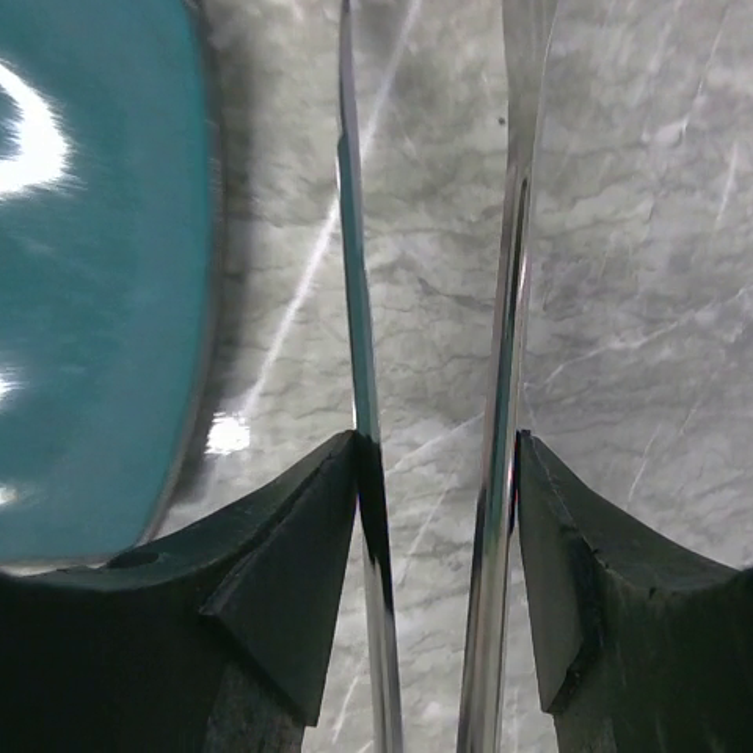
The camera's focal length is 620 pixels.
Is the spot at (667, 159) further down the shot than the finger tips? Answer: no
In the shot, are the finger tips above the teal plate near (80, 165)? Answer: no
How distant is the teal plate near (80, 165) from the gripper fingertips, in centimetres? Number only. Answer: 12.4
